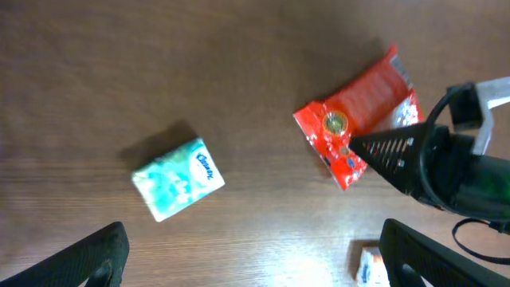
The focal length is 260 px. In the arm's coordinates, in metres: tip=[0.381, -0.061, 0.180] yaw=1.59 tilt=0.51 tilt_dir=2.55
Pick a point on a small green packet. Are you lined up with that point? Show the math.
Small green packet: at (181, 176)
Going straight down, the gripper lands at: (202, 170)
Error right in the picture: about -0.020 m
Error up in the picture: about -0.005 m
Picture right, in the arm's axes = (cos(yaw), sin(yaw)) = (cos(1.59), sin(1.59)) = (-0.019, 1.000)
Picture up, in the arm's axes = (-sin(yaw), cos(yaw)) = (-1.000, -0.019)
Move = error right * picture right + error up * picture up = -0.020 * (-0.019, 1.000) + (-0.005) * (-1.000, -0.019) = (0.005, -0.020) m
New position = tip + move = (0.381, -0.061) + (0.005, -0.020) = (0.386, -0.081) m
Distance to move = sqrt(0.005^2 + (-0.020)^2) = 0.021 m
Lined up (within 0.02 m)? 0.021 >= 0.02, so no
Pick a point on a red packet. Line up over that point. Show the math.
Red packet: at (374, 106)
Going straight down, the gripper lands at: (202, 170)
Error right in the picture: about 0.198 m
Error up in the picture: about 0.068 m
Picture right, in the arm's axes = (cos(yaw), sin(yaw)) = (cos(1.59), sin(1.59)) = (-0.019, 1.000)
Picture up, in the arm's axes = (-sin(yaw), cos(yaw)) = (-1.000, -0.019)
Move = error right * picture right + error up * picture up = 0.198 * (-0.019, 1.000) + 0.068 * (-1.000, -0.019) = (-0.072, 0.197) m
New position = tip + move = (0.381, -0.061) + (-0.072, 0.197) = (0.309, 0.136) m
Distance to move = sqrt((-0.072)^2 + 0.197^2) = 0.210 m
Lined up already (within 0.02 m)? 0.210 >= 0.02, so no
